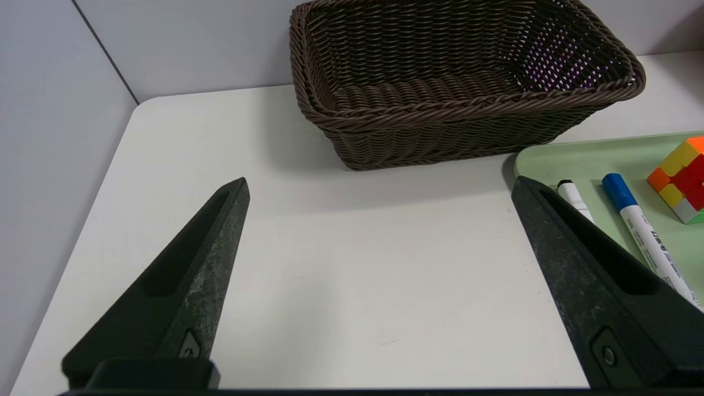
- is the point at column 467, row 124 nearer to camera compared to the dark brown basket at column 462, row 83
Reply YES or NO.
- YES.
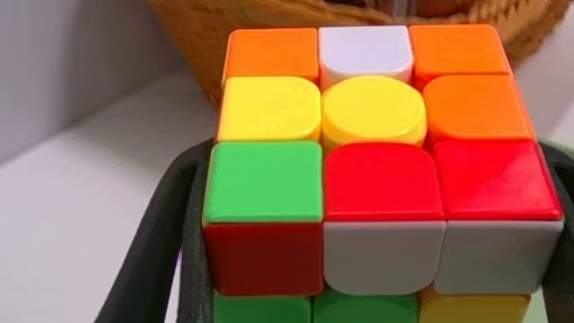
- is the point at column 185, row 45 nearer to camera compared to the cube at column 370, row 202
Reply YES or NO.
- NO.
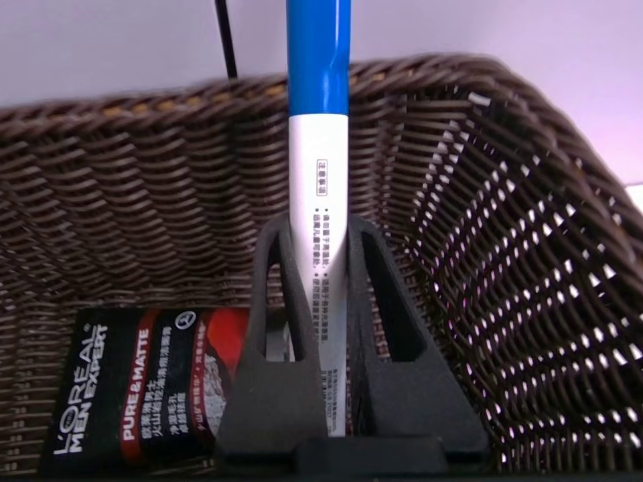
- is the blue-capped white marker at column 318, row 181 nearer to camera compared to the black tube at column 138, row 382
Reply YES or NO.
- YES.
